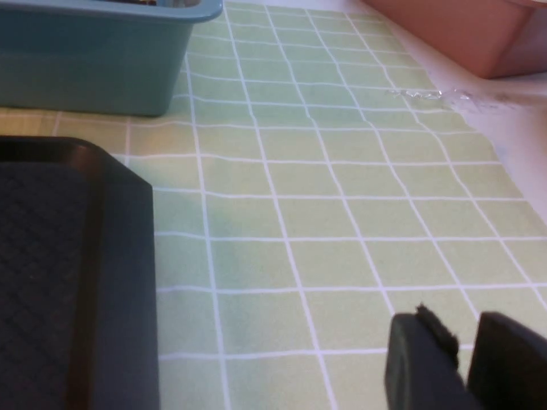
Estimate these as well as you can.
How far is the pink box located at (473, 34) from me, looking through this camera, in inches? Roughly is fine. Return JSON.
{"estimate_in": 19}
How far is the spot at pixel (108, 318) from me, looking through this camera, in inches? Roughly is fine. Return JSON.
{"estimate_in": 8}
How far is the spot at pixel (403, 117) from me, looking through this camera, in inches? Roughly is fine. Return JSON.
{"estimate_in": 16}
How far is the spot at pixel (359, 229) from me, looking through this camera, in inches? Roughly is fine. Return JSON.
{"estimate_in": 12}
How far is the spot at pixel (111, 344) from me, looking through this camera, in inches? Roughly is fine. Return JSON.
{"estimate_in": 8}
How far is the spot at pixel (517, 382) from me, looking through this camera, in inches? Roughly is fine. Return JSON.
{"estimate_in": 3}
